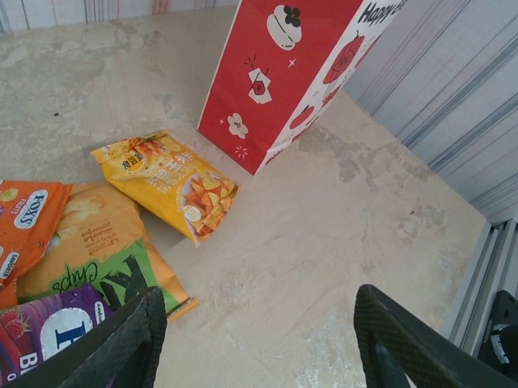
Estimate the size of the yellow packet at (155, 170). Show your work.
True size ≈ 14.3 cm
Opposite edges: (117, 142), (222, 219)
Apparent size = √((222 − 117)² + (219 − 142)²) = 130 px
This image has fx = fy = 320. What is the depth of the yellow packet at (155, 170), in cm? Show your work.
Distance from the camera = focal length × true size ÷ apparent size = 320 × 14.3 ÷ 130 = 35.2 cm
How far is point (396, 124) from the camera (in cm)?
70.3
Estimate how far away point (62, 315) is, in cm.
23.3
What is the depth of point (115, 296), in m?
0.272
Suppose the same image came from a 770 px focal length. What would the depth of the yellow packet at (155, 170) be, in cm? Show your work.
Distance from the camera = focal length × true size ÷ apparent size = 770 × 14.3 ÷ 130 = 84.7 cm
